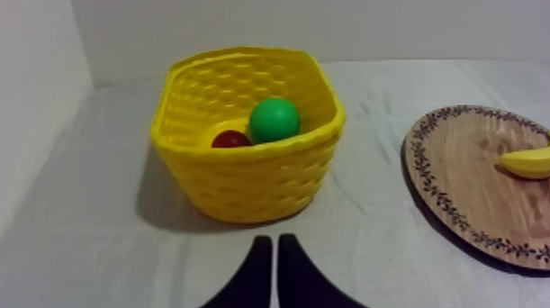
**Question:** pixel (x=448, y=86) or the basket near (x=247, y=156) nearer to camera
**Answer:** The basket near (x=247, y=156)

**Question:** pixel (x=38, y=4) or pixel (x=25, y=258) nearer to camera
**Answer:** Pixel (x=25, y=258)

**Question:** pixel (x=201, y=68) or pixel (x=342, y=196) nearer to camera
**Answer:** Pixel (x=342, y=196)

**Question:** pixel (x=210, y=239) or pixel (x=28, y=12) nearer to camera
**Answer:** Pixel (x=210, y=239)

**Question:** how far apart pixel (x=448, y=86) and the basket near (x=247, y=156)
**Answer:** 43.5 centimetres

